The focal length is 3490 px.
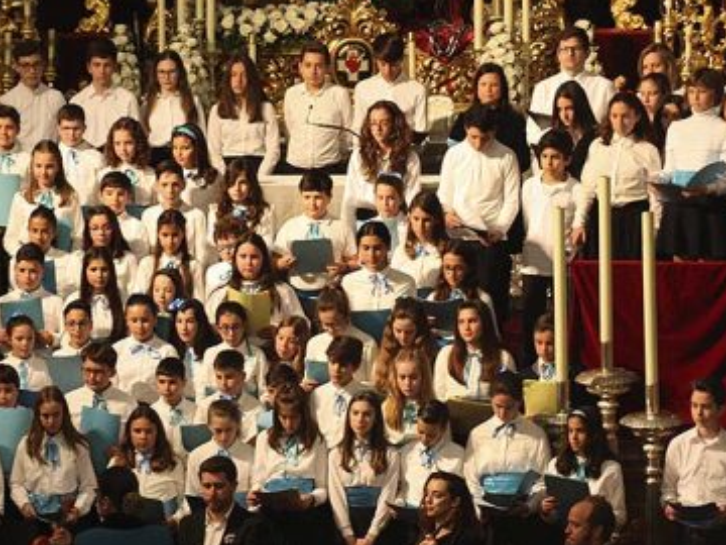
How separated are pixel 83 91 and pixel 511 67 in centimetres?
239

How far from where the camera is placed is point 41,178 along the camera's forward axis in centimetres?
1742

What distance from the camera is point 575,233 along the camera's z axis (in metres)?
16.9

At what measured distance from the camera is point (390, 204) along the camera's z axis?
17.0m

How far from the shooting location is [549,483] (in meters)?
14.6

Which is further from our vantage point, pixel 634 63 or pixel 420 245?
pixel 634 63

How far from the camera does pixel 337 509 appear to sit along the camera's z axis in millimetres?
14983

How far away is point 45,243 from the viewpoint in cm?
1693

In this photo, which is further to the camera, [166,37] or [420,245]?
[166,37]

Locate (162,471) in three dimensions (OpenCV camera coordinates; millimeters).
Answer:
(-878, 869, 15252)

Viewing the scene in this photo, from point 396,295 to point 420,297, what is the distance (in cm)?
21

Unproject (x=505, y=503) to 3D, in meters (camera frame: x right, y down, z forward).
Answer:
(0.60, 0.98, 14.81)

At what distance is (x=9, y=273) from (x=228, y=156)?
1.57m

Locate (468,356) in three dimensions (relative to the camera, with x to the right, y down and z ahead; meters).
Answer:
(0.48, 0.38, 15.78)

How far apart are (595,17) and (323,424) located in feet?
25.8

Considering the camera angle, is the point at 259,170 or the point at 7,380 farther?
the point at 259,170

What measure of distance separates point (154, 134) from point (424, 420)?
430 cm

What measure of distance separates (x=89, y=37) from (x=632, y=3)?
11.2 ft

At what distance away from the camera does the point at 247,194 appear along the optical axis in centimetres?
1721

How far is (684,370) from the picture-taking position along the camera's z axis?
16.8 m

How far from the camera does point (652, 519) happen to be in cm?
1390
